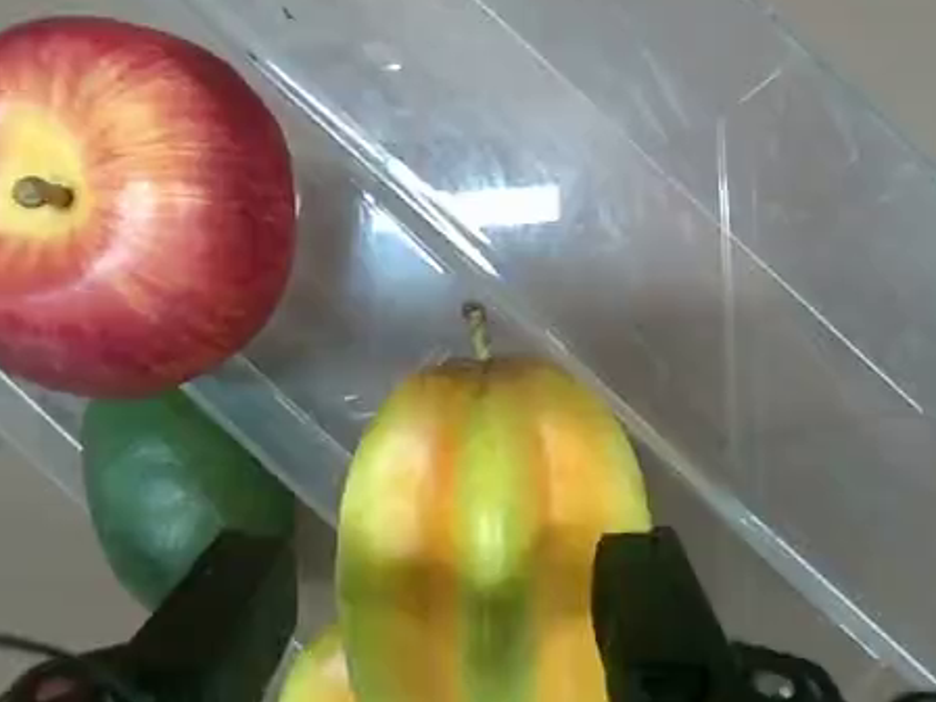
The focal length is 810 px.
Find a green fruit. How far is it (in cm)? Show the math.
Location: (172, 479)
Edge pixels: (92, 521), (234, 441)
Apparent span = sqrt((234 - 92)**2 + (521 - 441)**2) = 163 px
Actual span ~ 4.6 cm
Depth = focal length * actual span / apparent span = 810 * 4.6 / 163 = 22.9 cm
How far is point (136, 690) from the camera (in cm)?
9.6
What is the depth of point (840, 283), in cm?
30.1
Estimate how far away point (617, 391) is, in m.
0.306
